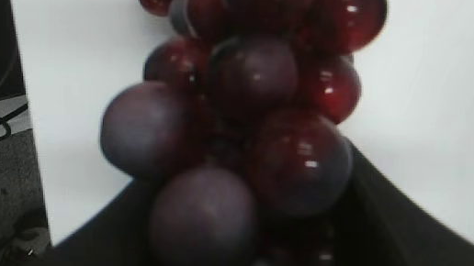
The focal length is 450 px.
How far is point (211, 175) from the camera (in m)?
0.080
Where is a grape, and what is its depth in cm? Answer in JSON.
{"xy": [203, 226], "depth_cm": 7.4}
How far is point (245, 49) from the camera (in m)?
0.085
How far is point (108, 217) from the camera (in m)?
0.082
